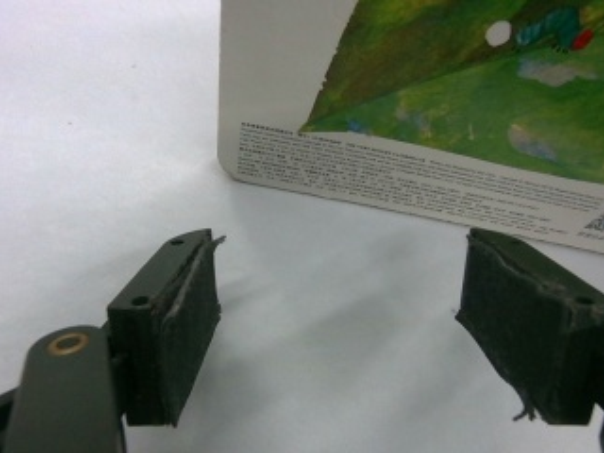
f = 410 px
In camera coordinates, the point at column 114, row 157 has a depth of 135 mm.
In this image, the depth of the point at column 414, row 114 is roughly 110 mm.
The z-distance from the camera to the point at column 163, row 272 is 72 mm.
